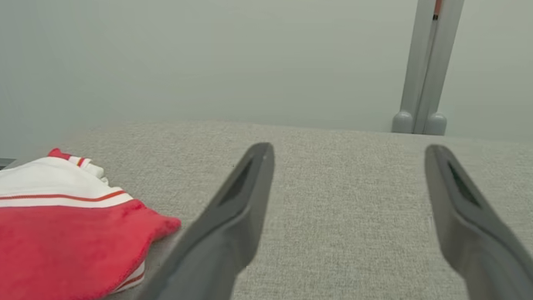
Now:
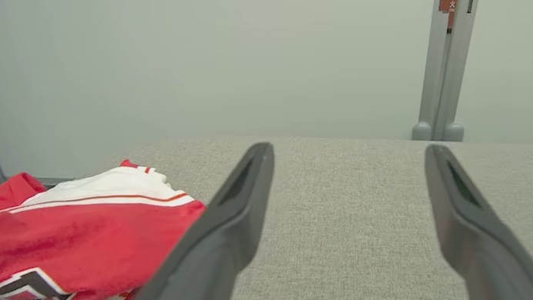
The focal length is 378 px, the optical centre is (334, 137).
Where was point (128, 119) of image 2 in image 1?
[87, 98]
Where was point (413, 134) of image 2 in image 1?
[393, 125]
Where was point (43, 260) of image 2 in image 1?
out of view
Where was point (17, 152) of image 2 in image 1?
out of view
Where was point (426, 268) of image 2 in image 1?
[399, 289]
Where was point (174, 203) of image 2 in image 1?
[105, 204]
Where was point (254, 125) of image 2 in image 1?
[225, 109]
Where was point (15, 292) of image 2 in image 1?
out of view
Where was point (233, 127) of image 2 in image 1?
[202, 111]
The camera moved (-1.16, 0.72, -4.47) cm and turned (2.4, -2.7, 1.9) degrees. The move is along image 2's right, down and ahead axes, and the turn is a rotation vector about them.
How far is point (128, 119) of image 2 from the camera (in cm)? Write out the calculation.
In image 1: (87, 98)
Lens distortion: too large to triangulate
Depth by eye ~ 78.5 cm
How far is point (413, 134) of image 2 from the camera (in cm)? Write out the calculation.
In image 1: (393, 125)
Lens distortion: small
Without the rotation = (393, 125) rotated by (-2.4, 2.7, -1.9) degrees = (411, 139)
Shift in y = 139 - 134 = 5 px, too small to triangulate
Depth by eye ~ 79.6 cm
